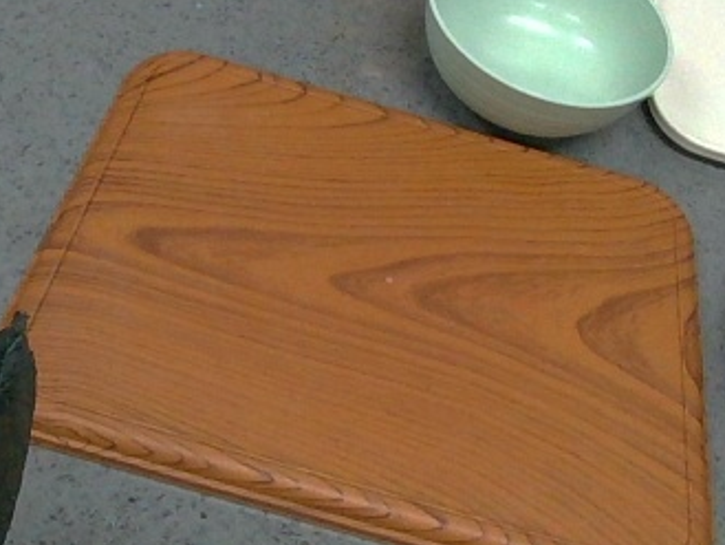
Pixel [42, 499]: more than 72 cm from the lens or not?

No

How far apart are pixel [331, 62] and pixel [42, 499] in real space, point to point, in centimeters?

About 27.9 cm

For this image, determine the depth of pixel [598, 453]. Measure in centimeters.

About 37.7 cm

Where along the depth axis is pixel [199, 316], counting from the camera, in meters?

About 0.370 m

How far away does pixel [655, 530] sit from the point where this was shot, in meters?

About 0.363 m

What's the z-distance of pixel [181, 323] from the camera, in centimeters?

About 36.6 cm

